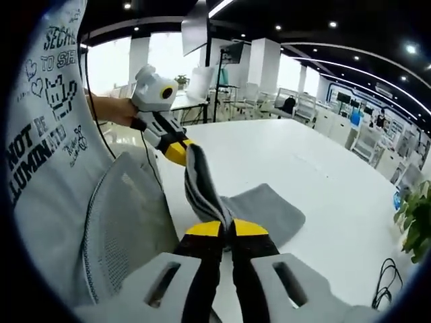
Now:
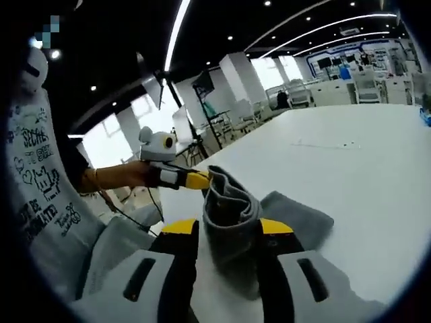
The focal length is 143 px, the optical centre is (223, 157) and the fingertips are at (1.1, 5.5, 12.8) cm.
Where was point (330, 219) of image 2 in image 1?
[303, 215]
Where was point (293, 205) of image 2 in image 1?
[278, 198]
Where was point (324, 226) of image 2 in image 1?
[298, 220]
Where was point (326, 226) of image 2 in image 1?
[300, 221]
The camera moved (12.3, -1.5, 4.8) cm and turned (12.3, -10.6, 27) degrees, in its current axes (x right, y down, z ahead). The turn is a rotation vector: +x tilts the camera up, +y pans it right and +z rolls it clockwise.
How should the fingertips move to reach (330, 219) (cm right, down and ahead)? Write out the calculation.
Match in image 1: (303, 215)
Lens distortion: significant, but it mostly cancels in the depth
Corrected for the turn = (303, 215) rotated by (-12.3, 10.6, -27) degrees = (384, 203)
Disparity in x = 384 - 330 = 54 px
Pixels from centre = 384 - 223 = 161 px
Depth = (focal length * move right - pixels from centre * move ahead) / disparity = (143 * 12.3 - 161 * 4.8) / 54 = (1758.9 - 772.8) / 54 = 986.1 / 54 = 18.3 cm
Right of the camera: about 19.1 cm
Down from the camera: about 11.0 cm
From the fingertips = (right, down, depth) - fingertips = (19.1, 11.0, 18.3) - (1.1, 5.5, 12.8) = (18.0, 5.5, 5.5) cm
Is that point where the fingertips would close? no
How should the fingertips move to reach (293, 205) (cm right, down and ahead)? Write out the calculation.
Match in image 1: (278, 198)
Lens distortion: significant, but it mostly cancels in the depth
Corrected for the turn = (278, 198) rotated by (-12.3, 10.6, -27) degrees = (339, 196)
Disparity in x = 339 - 293 = 46 px
Pixels from centre = 339 - 223 = 116 px
Depth = (focal length * move right - pixels from centre * move ahead) / disparity = (143 * 12.3 - 116 * 4.8) / 46 = (1758.9 - 556.8) / 46 = 1202.1 / 46 = 26.1 cm
Right of the camera: about 14.8 cm
Down from the camera: about 10.1 cm
From the fingertips = (right, down, depth) - fingertips = (14.8, 10.1, 26.1) - (1.1, 5.5, 12.8) = (13.7, 4.6, 13.3) cm
Is that point where the fingertips would close? no
